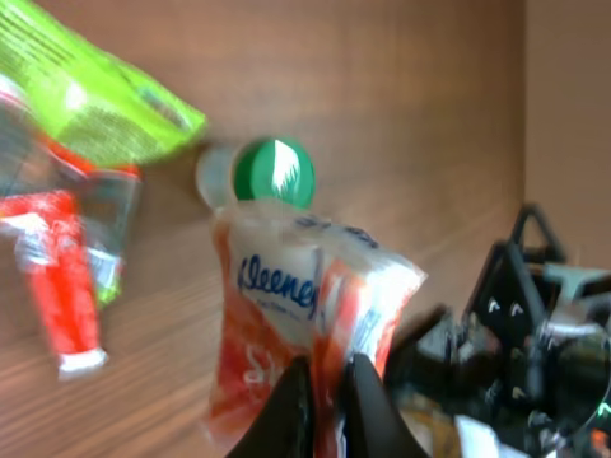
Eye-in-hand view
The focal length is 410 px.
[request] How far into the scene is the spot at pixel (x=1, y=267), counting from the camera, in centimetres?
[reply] 27.8 cm
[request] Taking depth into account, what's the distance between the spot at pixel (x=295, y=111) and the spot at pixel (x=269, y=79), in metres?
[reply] 0.043 m
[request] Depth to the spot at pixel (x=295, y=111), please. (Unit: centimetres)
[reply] 42.5 cm
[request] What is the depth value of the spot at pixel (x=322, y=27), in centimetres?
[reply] 43.6 cm
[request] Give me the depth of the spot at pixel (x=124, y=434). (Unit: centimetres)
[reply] 34.3 cm
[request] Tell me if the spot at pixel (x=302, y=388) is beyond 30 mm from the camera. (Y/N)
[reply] Y
